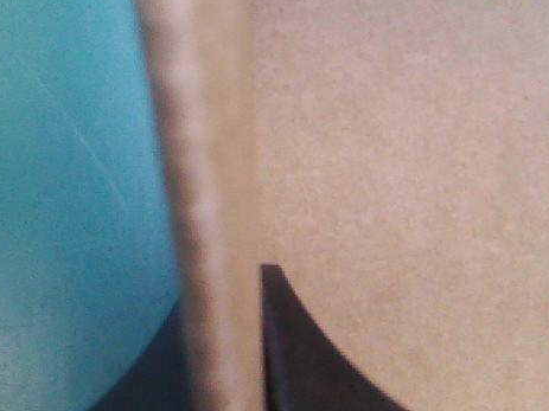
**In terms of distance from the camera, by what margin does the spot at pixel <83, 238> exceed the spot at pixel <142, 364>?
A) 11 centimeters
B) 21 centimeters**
B)

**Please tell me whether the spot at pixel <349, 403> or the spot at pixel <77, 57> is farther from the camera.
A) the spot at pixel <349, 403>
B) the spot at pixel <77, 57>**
B)

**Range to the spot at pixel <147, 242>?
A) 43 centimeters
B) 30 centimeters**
B)

